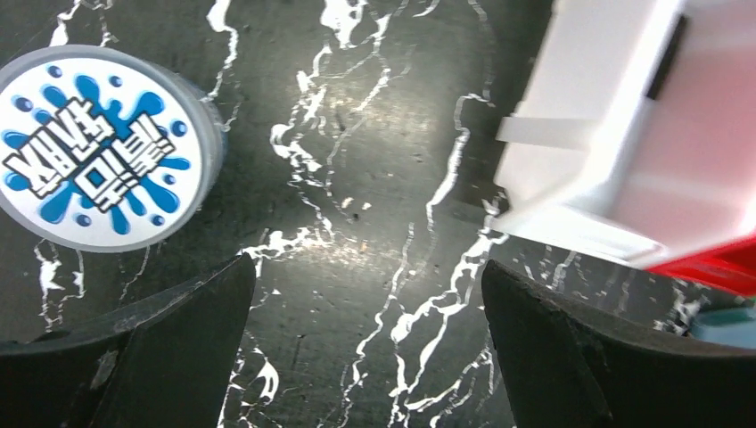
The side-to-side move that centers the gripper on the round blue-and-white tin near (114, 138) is 7.7 cm left.
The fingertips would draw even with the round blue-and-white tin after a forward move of 1.2 cm.
